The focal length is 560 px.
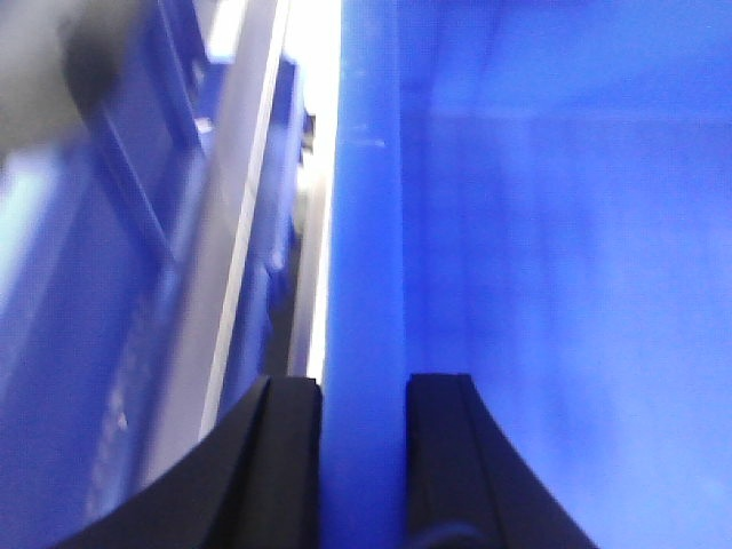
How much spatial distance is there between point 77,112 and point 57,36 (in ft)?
0.088

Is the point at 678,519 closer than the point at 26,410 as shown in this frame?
No

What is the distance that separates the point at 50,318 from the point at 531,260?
0.703 ft

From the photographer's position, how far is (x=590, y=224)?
29.3cm

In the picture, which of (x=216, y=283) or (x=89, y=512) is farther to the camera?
(x=216, y=283)

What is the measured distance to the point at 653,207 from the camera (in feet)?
0.972

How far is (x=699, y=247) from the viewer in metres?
0.289

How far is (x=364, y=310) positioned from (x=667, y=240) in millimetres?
235

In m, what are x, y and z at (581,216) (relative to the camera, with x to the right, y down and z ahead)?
(0.118, -0.018, 0.294)

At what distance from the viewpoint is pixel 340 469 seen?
0.300ft

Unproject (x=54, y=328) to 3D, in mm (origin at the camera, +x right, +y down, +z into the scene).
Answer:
(-108, 28, 206)

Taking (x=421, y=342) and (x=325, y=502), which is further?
(x=421, y=342)

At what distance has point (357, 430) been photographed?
9.5 cm

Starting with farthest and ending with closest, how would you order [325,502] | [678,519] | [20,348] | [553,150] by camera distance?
1. [553,150]
2. [678,519]
3. [20,348]
4. [325,502]

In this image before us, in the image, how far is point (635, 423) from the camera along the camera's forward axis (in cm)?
25.7

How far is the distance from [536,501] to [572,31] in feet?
0.793

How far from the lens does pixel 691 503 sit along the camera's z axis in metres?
0.244

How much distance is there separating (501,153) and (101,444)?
0.814 ft

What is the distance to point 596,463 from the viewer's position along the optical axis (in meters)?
0.250

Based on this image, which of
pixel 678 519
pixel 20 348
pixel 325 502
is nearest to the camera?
pixel 325 502

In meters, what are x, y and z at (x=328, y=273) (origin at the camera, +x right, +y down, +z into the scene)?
(-0.005, 0.005, 0.122)

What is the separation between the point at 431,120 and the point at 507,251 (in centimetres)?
8.5

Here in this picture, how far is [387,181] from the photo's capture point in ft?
0.441
